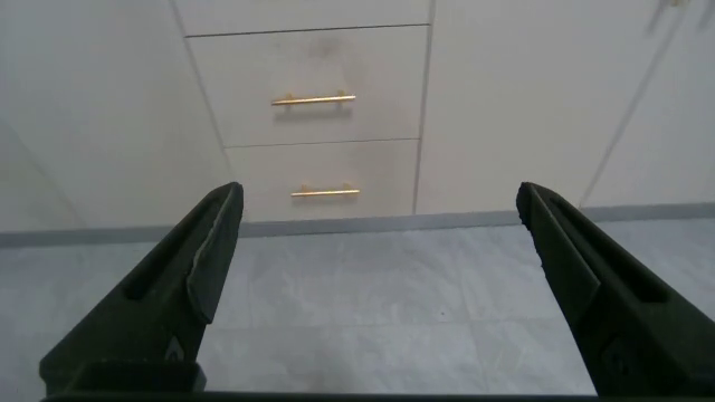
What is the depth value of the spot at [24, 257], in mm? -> Approximately 1001 millimetres
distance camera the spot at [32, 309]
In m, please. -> Approximately 0.870 metres
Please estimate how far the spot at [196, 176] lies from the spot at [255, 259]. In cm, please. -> Approximately 26.2 centimetres
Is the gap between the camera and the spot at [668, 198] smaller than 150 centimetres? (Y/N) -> Y
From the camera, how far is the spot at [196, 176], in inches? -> Approximately 32.1 inches
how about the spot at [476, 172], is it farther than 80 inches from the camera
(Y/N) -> N
